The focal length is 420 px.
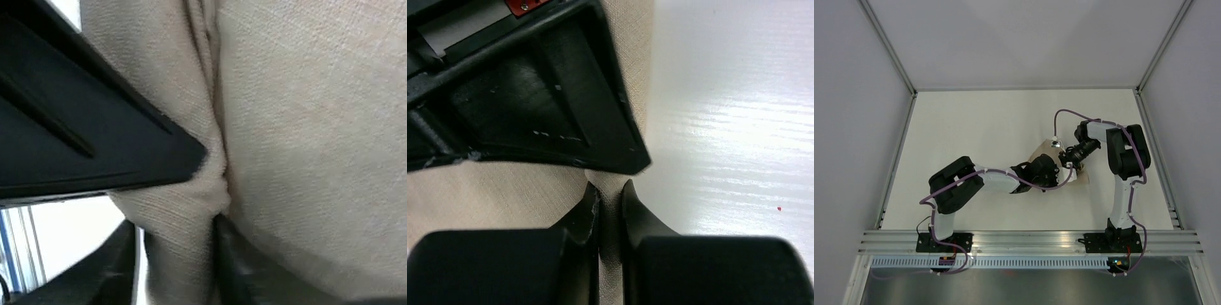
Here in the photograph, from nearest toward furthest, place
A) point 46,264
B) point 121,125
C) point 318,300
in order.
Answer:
1. point 318,300
2. point 121,125
3. point 46,264

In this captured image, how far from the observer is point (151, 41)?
128 millimetres

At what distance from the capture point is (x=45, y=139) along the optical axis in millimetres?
110

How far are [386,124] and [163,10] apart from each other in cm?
7.2

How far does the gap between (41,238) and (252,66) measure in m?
0.219

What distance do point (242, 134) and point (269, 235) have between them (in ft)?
0.114

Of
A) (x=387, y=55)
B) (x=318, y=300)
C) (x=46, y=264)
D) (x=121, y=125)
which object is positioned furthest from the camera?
(x=46, y=264)

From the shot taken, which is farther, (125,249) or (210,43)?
(210,43)

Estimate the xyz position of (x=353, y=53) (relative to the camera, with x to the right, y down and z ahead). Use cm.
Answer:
(3.8, -2.5, 11.0)

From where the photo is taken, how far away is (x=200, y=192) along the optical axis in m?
0.136

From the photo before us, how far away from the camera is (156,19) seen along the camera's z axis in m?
0.127

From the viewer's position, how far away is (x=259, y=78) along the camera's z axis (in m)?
0.131

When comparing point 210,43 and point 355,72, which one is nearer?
point 355,72

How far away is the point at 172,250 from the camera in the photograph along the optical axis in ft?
0.431

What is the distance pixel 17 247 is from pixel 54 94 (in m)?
0.243

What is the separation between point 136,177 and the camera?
0.401ft

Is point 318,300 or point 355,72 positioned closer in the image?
point 318,300

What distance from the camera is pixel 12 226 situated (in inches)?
12.50

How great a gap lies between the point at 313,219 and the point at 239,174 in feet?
0.099

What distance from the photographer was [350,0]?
10.8 cm

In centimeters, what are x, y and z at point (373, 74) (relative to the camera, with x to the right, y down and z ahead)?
(4.2, -1.9, 10.7)

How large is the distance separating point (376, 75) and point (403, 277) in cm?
5.2

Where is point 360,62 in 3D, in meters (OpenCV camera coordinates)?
(0.040, -0.023, 0.109)
